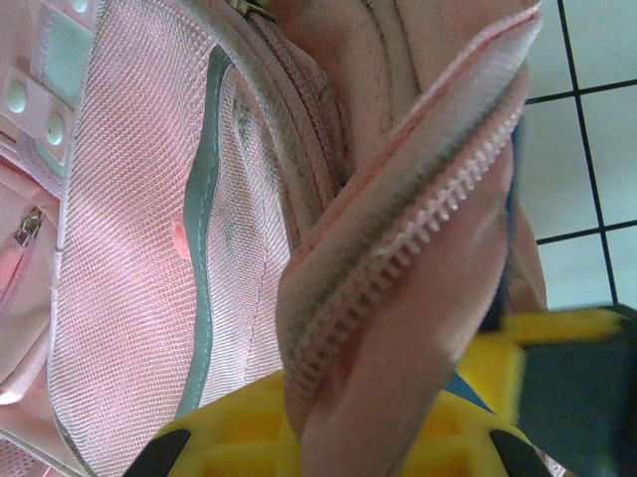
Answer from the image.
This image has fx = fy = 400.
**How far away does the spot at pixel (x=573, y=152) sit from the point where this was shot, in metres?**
0.278 metres

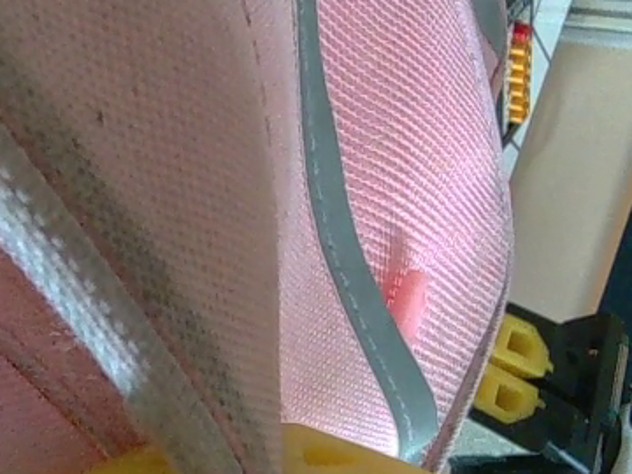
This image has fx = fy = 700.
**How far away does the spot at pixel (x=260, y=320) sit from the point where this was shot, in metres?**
0.074 metres

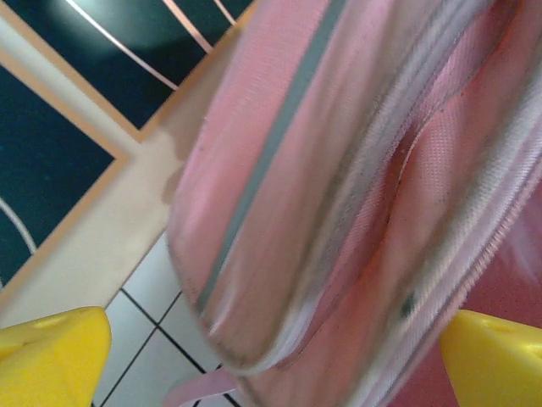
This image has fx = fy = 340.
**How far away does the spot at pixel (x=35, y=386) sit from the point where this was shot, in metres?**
0.066 metres

